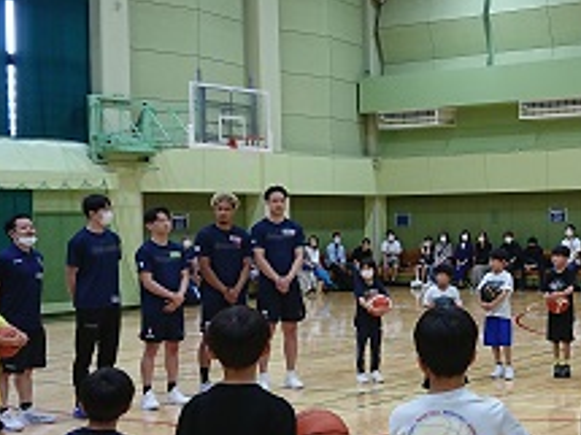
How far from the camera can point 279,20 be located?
2479 cm

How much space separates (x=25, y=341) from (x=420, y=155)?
19330 millimetres

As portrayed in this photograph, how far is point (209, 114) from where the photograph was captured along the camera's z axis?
75.1ft

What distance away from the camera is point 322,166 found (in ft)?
83.4

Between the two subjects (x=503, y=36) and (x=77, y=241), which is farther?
(x=503, y=36)

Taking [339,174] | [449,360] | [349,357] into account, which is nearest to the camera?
[449,360]

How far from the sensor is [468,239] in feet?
84.1

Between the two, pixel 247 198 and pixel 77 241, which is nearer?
pixel 77 241

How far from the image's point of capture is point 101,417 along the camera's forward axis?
3796 mm

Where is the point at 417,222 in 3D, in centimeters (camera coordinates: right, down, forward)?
(330, 14, 2701)

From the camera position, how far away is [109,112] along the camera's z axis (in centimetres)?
2149

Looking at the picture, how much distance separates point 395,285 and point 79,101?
31.2 ft

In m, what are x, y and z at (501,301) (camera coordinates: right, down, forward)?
(2.14, 0.86, 10.45)

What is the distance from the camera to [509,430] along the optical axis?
2.92 m

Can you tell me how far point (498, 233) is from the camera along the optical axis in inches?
1000

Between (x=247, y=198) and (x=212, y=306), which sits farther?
(x=247, y=198)

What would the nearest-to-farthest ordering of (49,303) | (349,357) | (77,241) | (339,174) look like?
(77,241)
(349,357)
(49,303)
(339,174)

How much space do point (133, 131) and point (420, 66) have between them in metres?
8.17

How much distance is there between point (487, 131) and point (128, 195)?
896cm

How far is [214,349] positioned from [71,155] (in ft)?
59.7

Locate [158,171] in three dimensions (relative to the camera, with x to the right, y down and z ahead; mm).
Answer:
(-2603, -931, 22108)

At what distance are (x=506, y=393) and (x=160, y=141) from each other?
1307 centimetres

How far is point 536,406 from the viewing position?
9.27 m
